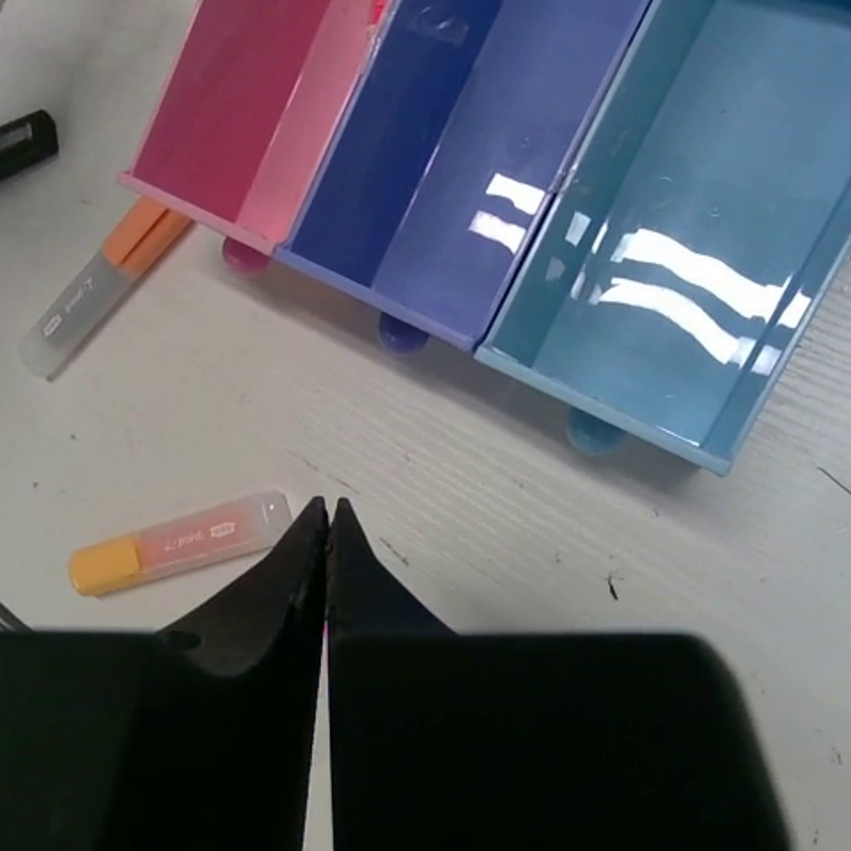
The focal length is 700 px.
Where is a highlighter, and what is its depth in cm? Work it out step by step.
Location: (151, 229)
Endpoints: (83, 272), (117, 303)
Size in the image = √((117 − 83)² + (303 − 272)²) = 46 px
Physical size ≈ 2.1 cm
Distance from the camera = focal length × physical size ÷ size in the image = 700 × 2.1 ÷ 46 = 32.0 cm
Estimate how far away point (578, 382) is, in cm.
25.9
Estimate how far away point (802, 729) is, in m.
0.233
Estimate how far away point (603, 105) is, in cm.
19.2
